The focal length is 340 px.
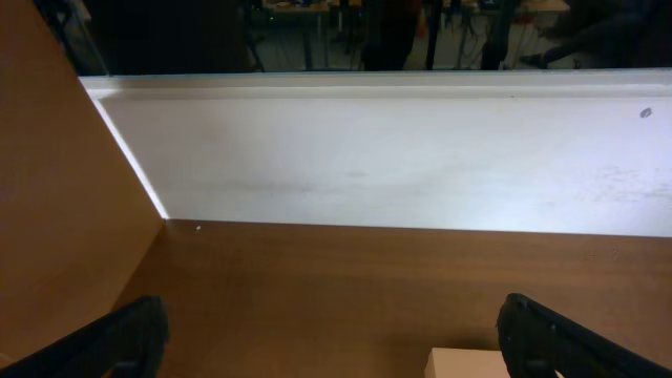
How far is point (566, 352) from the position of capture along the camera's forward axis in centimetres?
7.0

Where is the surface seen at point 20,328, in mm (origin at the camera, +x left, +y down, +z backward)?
(513, 224, -546)

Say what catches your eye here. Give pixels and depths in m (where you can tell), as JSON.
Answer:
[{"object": "white wall", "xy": [378, 158], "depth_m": 0.737}, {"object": "container", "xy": [462, 366]}]

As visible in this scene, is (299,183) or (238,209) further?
(238,209)

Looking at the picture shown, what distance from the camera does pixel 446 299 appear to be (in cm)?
71.6

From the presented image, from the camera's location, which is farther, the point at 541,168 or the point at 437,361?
the point at 541,168

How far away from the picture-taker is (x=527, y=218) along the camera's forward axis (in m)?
0.817

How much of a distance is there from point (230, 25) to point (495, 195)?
66.0 centimetres

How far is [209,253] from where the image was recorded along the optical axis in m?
0.845

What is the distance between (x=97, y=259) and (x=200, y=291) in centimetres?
21.6

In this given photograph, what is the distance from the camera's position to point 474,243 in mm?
821

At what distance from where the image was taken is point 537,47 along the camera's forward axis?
596 mm

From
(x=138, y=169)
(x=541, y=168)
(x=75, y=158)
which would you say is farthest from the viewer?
(x=138, y=169)

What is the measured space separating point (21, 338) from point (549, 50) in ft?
3.323

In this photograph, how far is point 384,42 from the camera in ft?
2.029

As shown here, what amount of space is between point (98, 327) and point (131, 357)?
0.014 meters

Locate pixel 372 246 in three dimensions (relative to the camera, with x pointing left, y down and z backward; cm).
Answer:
(-8.4, 13.8, -83.3)

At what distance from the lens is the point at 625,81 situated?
1.934 feet
